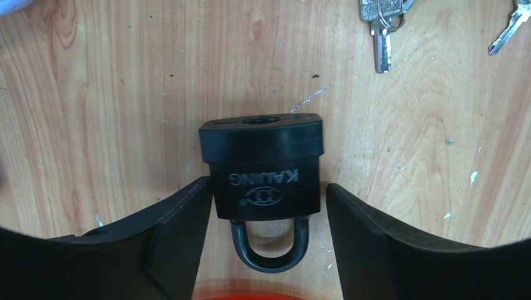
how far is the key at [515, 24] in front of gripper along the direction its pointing Ignoring sideways offset, the key at [515, 24] is ahead of the fingertips along the tool axis by 5.0 cm.
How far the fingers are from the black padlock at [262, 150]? The distance separating the black padlock at [262, 150] from the fingertips is 3.6 cm.
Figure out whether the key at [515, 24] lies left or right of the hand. The lateral correction needed for the key at [515, 24] is to the right.
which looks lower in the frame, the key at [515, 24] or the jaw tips In the frame, the jaw tips appear lower than the key at [515, 24].
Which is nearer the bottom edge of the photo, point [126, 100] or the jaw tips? The jaw tips are nearer the bottom of the photo than point [126, 100].
